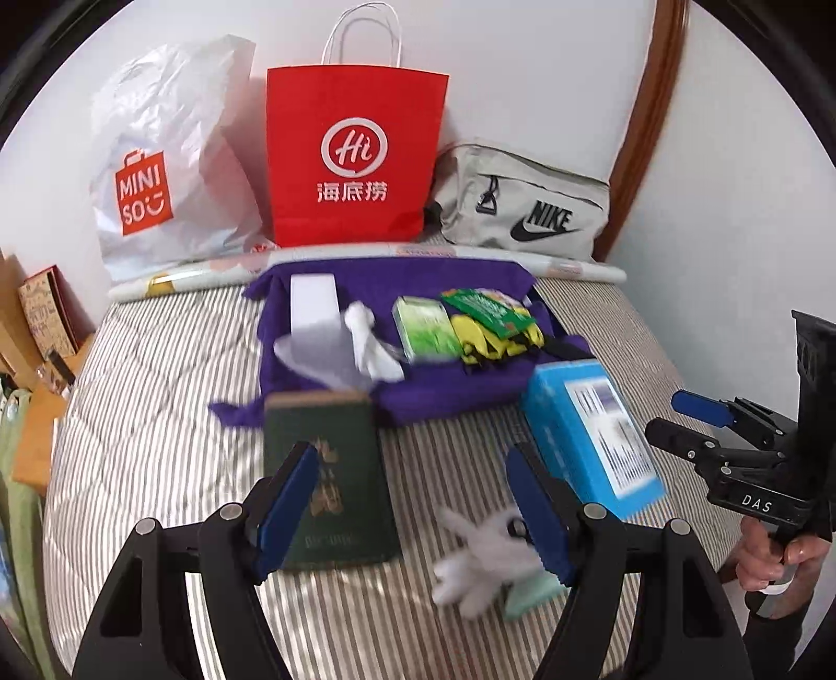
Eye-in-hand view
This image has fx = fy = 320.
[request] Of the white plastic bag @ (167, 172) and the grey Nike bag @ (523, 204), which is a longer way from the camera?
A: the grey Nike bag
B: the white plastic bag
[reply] A
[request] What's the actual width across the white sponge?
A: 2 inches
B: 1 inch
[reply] A
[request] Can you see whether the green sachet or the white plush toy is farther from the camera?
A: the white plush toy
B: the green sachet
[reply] B
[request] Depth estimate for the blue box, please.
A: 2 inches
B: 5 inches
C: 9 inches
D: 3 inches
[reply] C
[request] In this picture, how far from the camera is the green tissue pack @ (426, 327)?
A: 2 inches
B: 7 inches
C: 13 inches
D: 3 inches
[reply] C
